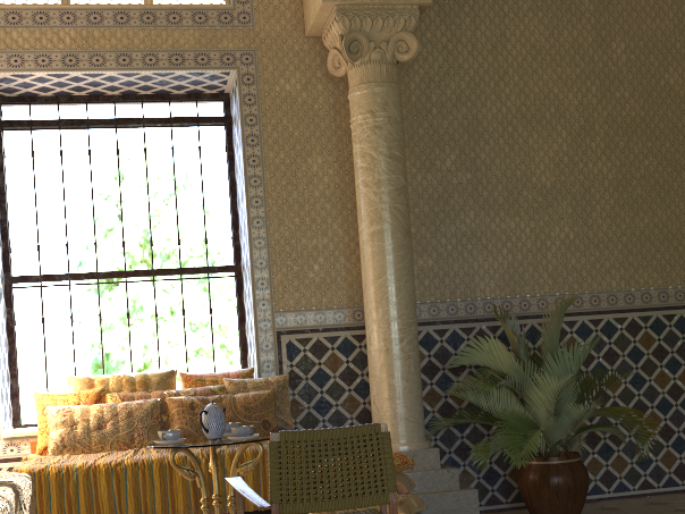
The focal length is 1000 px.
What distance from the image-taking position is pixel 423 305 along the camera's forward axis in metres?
11.9

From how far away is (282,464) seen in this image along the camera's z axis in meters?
4.95

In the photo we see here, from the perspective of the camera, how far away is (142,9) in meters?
11.6

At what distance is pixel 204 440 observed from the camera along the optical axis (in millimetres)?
7992

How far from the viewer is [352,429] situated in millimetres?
5034

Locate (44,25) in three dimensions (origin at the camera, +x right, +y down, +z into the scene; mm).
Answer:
(-3301, -2553, 11376)

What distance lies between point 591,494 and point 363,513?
7.13 meters

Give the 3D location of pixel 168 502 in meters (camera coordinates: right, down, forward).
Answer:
(-1.71, 2.41, 9.72)

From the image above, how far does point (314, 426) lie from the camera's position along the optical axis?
1144 centimetres

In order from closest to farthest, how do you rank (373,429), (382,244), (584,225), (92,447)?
(373,429) → (92,447) → (382,244) → (584,225)

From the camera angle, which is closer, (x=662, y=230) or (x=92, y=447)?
(x=92, y=447)

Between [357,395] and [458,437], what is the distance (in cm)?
132

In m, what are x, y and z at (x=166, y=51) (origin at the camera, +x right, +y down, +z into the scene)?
(-2.00, -2.32, 11.61)

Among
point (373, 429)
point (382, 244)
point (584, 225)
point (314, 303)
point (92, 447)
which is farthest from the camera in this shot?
point (584, 225)

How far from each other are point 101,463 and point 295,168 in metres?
4.09

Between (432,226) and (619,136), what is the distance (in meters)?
2.69

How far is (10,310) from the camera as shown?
11846mm

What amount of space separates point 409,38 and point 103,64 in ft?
11.3

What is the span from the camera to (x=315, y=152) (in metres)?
11.8

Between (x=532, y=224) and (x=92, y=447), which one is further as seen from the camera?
(x=532, y=224)

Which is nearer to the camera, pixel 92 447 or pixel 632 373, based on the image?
pixel 92 447

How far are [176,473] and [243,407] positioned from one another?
3.62 ft

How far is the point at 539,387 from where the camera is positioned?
1009 centimetres
